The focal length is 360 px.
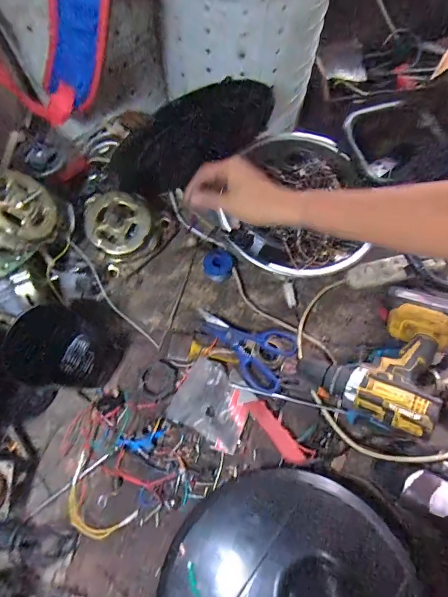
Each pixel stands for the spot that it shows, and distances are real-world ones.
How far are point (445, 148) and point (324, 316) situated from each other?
465mm

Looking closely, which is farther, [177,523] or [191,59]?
[191,59]

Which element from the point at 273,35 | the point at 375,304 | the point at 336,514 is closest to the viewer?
the point at 336,514

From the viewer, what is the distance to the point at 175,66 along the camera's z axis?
61.3 centimetres

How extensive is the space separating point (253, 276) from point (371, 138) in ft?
1.274

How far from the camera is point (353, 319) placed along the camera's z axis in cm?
64.3

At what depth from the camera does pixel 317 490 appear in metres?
0.487

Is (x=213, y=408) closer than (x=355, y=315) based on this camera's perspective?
Yes

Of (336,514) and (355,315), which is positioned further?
(355,315)

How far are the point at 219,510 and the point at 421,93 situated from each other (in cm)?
81.0

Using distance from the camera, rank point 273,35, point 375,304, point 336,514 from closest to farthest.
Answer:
point 336,514, point 273,35, point 375,304

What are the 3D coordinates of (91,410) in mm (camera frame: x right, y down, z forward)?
(-213, 179, 573)

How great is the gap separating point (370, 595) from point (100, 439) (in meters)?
0.416

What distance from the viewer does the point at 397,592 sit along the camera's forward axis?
0.428 meters

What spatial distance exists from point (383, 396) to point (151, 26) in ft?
2.178

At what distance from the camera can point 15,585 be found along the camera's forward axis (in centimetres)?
47.9

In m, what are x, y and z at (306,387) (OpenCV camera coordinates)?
(0.132, 0.143, 0.569)

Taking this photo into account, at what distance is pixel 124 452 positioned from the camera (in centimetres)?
53.8

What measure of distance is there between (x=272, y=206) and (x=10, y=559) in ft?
1.940

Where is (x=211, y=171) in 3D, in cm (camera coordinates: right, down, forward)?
(-1.5, -15.1, 42.2)

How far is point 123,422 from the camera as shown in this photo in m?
0.560

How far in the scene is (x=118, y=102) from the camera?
0.652 m

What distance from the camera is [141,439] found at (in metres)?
0.542
